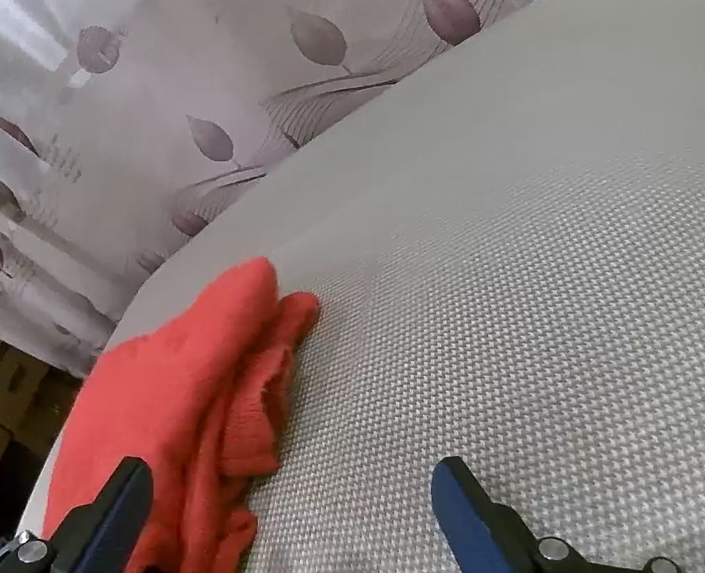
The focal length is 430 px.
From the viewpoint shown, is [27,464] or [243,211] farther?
[27,464]

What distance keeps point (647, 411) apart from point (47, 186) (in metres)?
0.80

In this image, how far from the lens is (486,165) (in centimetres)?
22.8

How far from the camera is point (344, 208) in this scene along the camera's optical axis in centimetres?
31.4

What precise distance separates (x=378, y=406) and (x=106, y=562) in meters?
0.12

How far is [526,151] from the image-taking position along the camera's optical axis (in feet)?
0.69

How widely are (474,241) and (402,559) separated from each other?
138 mm

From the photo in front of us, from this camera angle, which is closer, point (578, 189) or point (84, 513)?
point (84, 513)

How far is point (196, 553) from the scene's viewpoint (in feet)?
0.47

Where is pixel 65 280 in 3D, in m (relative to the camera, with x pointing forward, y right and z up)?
(0.762, -0.598, 0.030)

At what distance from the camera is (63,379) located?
1.02 m

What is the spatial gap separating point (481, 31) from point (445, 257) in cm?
34.9

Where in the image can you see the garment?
(190, 390)

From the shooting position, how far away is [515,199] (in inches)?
7.59

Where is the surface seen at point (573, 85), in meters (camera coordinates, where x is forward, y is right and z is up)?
(0.223, 0.140, 0.129)

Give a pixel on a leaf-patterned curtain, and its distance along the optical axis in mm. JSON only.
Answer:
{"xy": [49, 81], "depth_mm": 464}

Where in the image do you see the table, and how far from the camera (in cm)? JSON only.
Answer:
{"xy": [574, 327], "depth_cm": 12.9}

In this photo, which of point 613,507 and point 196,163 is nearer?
point 613,507

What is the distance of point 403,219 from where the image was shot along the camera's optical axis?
249 millimetres

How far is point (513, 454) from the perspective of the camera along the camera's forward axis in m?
0.11
